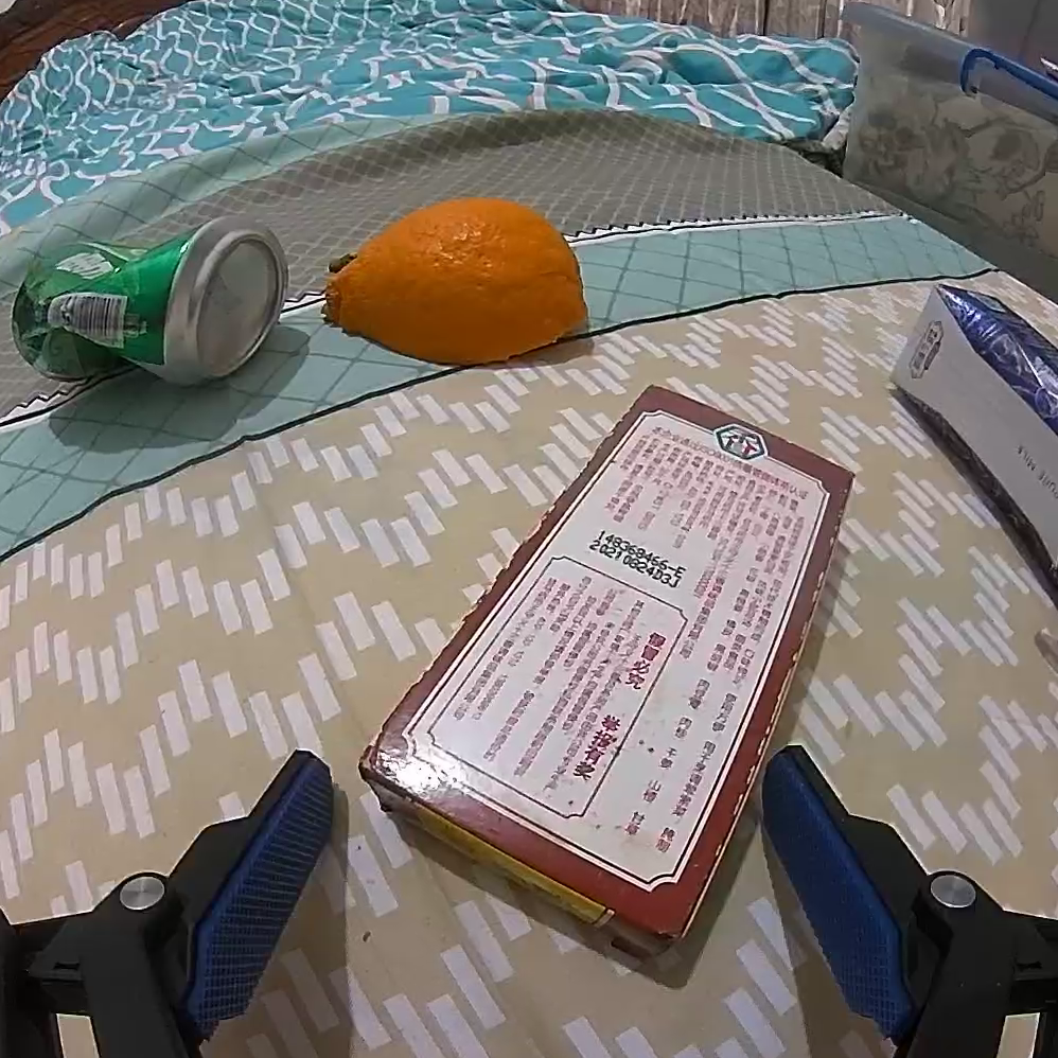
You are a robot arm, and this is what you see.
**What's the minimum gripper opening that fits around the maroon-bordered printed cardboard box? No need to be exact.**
2 inches

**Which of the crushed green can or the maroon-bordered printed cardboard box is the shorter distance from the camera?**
The maroon-bordered printed cardboard box

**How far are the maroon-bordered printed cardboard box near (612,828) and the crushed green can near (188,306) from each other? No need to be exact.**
7 inches

